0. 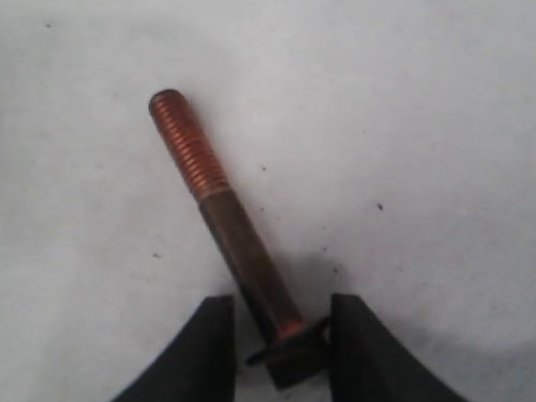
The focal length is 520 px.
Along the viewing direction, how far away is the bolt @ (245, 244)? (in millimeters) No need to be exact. 118
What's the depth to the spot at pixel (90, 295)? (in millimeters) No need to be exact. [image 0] 131
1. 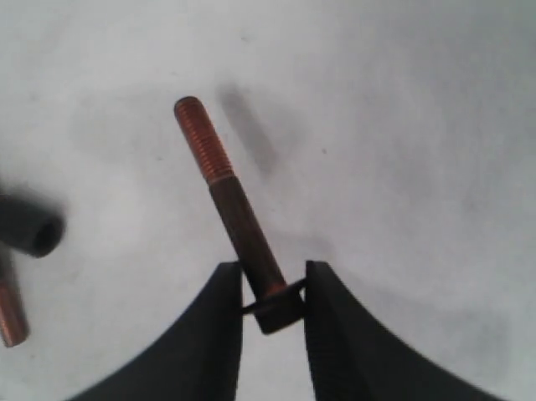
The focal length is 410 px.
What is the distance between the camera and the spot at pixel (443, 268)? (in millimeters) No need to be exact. 136
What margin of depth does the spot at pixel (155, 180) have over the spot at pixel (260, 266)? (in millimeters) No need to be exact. 48
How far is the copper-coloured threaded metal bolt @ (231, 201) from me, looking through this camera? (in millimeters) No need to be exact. 118
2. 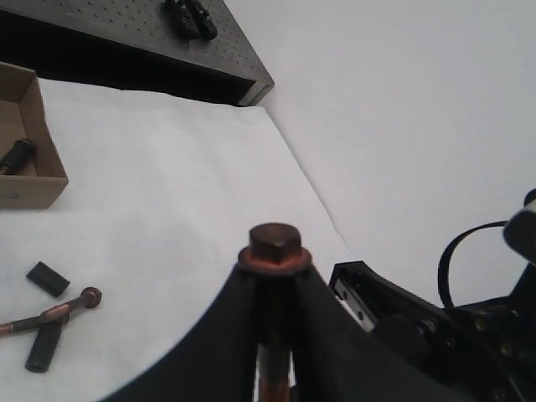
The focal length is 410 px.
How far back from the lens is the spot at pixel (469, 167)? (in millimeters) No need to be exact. 704
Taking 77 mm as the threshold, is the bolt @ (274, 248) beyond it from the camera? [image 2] yes
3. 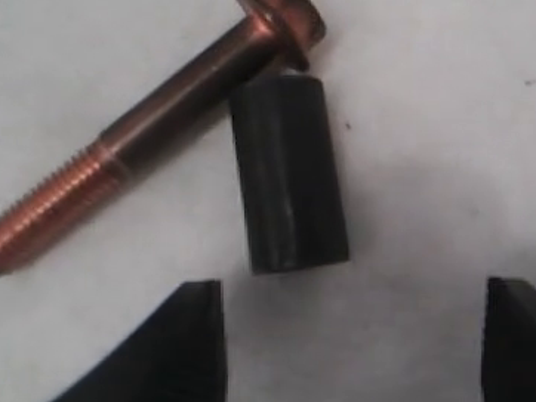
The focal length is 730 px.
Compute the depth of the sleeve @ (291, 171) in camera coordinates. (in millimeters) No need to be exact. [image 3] 135
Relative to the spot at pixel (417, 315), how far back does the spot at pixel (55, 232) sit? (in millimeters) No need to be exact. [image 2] 239
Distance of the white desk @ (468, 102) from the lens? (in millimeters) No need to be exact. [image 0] 133
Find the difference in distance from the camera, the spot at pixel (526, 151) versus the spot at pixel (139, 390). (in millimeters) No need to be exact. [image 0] 51
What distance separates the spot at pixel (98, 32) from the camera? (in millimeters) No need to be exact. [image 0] 140
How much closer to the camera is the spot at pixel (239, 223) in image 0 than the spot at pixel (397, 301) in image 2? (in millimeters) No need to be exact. 90
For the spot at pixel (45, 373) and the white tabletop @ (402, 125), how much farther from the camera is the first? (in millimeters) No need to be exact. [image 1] 59
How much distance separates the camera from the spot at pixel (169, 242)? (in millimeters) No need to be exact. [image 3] 148
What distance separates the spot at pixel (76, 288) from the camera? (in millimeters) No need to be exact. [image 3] 148
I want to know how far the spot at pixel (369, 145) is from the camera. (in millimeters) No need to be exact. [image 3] 149
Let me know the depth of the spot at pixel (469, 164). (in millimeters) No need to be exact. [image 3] 147
